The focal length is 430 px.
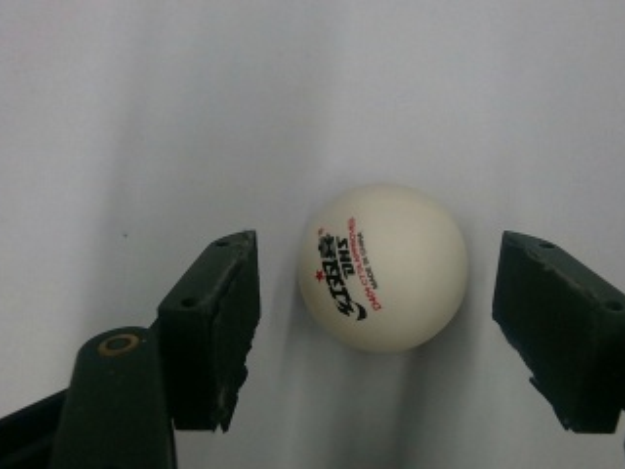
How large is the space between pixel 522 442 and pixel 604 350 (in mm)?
73

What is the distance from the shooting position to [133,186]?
0.470 feet

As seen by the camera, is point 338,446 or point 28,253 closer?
point 338,446

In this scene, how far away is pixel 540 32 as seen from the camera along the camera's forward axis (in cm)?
12.6

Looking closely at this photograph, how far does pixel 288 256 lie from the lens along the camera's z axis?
0.437 feet

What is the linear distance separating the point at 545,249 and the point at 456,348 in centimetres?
4.9

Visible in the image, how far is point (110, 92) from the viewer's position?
0.484 ft

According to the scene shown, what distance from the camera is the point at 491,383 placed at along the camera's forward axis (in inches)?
4.75

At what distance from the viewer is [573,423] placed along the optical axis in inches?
2.61

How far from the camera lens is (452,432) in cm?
12.1

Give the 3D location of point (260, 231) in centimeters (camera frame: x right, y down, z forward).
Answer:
(-1.6, -0.1, 13.5)

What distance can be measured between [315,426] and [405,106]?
102mm

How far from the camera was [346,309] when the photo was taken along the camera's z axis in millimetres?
83

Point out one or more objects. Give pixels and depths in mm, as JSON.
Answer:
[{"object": "small round ball", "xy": [383, 268], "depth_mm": 80}]

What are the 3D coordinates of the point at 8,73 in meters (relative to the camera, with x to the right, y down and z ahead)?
(-0.105, -0.056, 0.154)

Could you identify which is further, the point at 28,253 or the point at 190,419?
the point at 28,253

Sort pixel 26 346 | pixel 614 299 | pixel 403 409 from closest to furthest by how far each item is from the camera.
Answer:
pixel 614 299, pixel 403 409, pixel 26 346

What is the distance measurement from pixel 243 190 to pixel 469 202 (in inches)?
2.78
